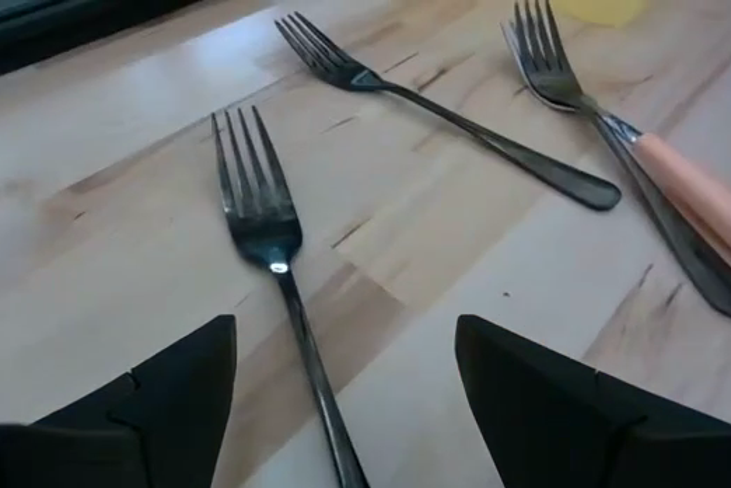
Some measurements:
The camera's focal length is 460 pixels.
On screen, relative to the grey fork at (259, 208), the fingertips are lower.
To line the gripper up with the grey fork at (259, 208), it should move 2.8 cm to the left and 1.4 cm up.
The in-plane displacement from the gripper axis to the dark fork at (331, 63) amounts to 0.2 cm to the right and 6.9 cm up.
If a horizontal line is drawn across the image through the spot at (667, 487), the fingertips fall above it.
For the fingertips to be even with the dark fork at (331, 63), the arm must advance 15.2 cm.
